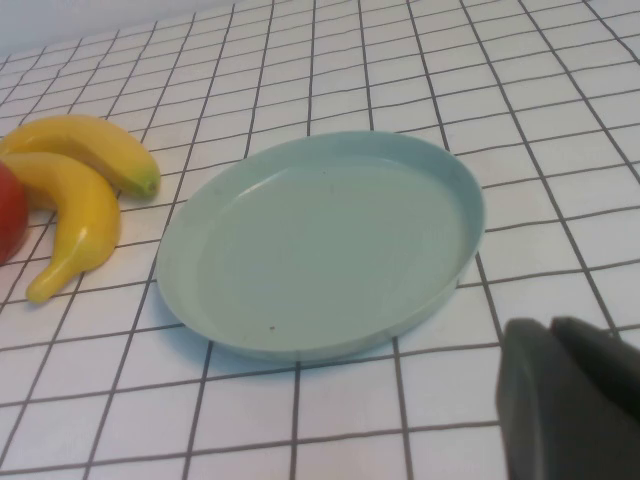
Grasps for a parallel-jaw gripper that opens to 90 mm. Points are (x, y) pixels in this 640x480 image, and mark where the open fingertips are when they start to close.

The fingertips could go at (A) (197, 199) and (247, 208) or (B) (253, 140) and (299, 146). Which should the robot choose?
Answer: A

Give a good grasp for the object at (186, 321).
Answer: [[386, 311], [412, 366]]

